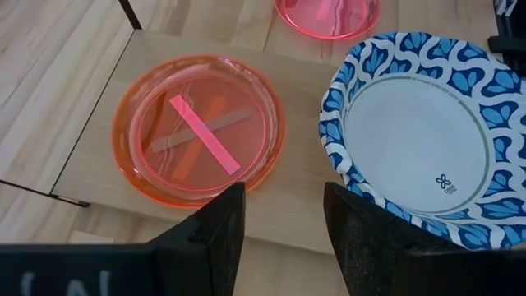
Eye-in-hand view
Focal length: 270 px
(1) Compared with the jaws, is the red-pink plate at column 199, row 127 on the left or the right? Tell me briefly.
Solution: Left, I think.
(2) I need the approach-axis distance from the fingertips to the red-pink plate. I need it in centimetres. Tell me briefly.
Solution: Approx. 14.9 centimetres.
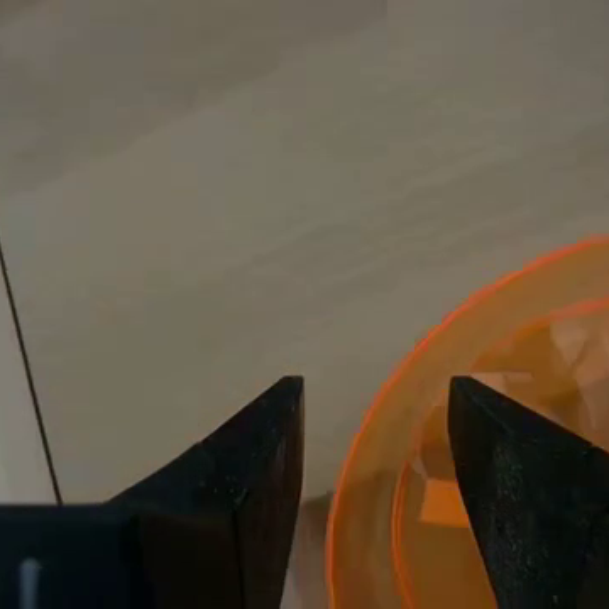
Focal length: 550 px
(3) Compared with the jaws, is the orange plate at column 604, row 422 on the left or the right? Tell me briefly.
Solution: Right, I think.
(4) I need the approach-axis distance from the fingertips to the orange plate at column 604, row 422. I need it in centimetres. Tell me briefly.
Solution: Approx. 2.1 centimetres.
